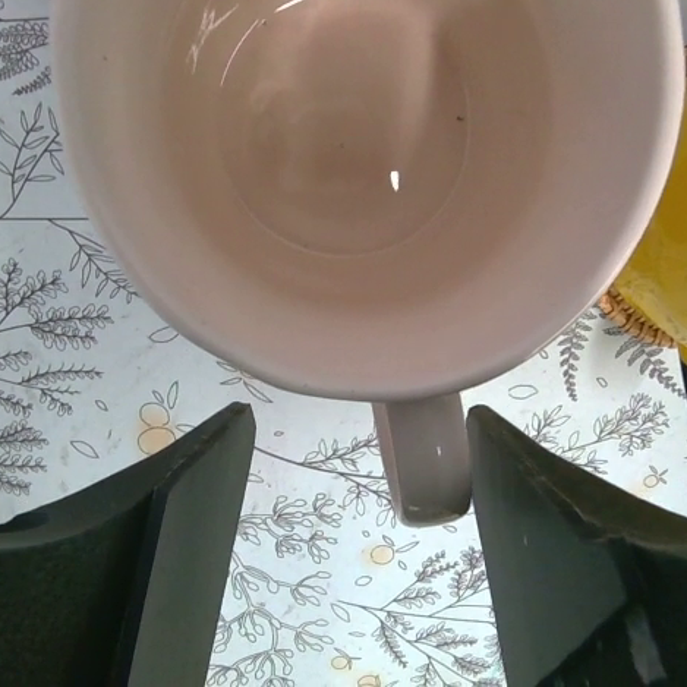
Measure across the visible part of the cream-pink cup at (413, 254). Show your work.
Real span ≈ 8.1 cm
Opposite edges: (113, 254), (630, 254)
Apparent span = 630 − 113 = 517 px
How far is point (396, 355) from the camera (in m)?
0.10
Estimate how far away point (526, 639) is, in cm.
9.6
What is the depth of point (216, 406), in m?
0.19
